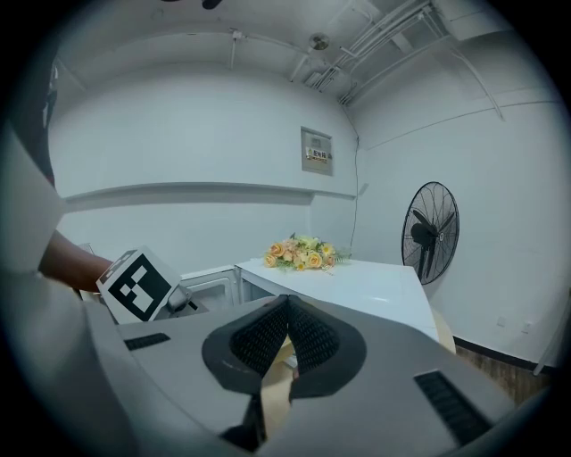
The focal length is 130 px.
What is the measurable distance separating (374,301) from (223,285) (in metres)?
0.356

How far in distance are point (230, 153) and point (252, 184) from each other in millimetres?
359

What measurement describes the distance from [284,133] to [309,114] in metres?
0.514

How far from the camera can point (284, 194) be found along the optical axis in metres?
1.466

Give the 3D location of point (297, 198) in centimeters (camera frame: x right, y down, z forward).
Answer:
(11.9, -33.8, 153.4)

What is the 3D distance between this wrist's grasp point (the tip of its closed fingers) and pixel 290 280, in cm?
18.6

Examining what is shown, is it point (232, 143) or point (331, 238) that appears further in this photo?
point (331, 238)

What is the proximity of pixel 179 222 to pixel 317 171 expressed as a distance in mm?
1547

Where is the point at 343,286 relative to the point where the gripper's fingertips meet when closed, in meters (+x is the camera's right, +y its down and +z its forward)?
(0.120, 0.065, 0.142)

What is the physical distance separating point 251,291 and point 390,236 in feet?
5.392

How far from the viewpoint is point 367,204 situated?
1638mm

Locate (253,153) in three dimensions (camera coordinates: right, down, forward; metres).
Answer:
(-0.318, -0.701, 1.166)

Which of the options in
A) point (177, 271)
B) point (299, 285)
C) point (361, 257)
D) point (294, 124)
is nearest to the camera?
point (299, 285)

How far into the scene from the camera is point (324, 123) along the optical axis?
4.819 ft

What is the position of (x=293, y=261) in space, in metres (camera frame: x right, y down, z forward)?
(0.018, 0.089, 0.353)

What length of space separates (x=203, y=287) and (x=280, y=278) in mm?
197

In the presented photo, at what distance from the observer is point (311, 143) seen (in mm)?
1441

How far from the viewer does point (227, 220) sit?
4.107ft

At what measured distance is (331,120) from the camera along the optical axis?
1.514 m

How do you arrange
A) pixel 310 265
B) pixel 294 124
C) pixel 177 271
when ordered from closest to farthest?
pixel 310 265
pixel 177 271
pixel 294 124

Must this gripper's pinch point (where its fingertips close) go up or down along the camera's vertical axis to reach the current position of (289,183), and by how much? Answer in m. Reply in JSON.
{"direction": "up", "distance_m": 0.504}

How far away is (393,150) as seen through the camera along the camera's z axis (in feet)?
4.049

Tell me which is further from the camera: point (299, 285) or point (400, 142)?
point (400, 142)

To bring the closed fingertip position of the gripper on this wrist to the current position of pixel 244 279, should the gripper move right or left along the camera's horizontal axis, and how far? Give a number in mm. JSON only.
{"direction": "left", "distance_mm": 119}

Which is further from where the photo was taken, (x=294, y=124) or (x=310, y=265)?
(x=294, y=124)

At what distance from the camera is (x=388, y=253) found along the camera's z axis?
137.2cm

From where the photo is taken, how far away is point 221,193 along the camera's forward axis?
1.214m
